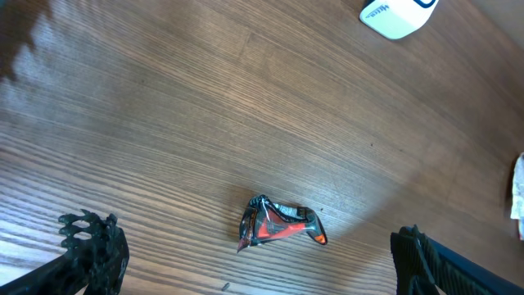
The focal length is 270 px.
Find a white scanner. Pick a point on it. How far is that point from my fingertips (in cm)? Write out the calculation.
Where the fingertips would meet: at (260, 242), depth ≈ 9.5 cm
White scanner: at (395, 17), depth ≈ 38.9 cm
Forward = object depth - fingertip depth = 38.9 - 9.5 = 29.4 cm
Right of the fingertips ≈ 19.7 cm
Down from the fingertips ≈ -22.6 cm
Total distance = √(forward² + right² + down²) = √(29.4² + 19.7² + (-22.6)²) = 42.0 cm
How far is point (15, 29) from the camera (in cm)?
25.9
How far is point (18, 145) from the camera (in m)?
0.264
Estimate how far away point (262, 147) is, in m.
0.363
